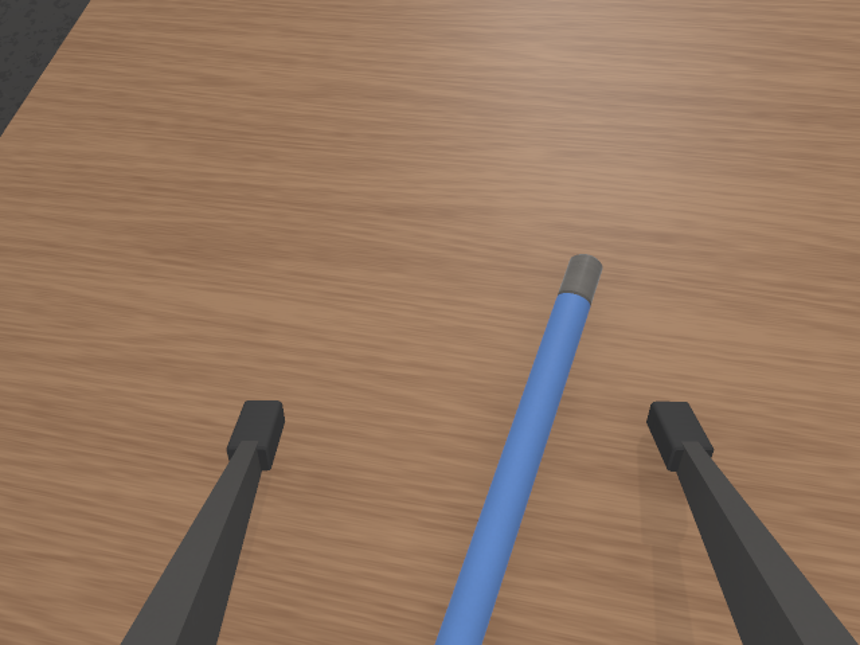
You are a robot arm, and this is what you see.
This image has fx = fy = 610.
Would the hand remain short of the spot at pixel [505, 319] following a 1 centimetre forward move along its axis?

yep

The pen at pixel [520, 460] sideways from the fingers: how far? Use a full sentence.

I need to move sideways to line up with the pen at pixel [520, 460], and the move is 1.3 centimetres right.

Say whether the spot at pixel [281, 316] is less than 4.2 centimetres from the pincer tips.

nope

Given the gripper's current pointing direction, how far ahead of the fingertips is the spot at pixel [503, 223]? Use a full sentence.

The approach depth from the fingertips to the spot at pixel [503, 223] is about 6.1 centimetres.

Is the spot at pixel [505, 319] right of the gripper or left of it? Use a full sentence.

Relative to my fingers, the spot at pixel [505, 319] is on my right.

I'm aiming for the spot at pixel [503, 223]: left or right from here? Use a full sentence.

To bring the tool in line with the spot at pixel [503, 223], nudge it right.

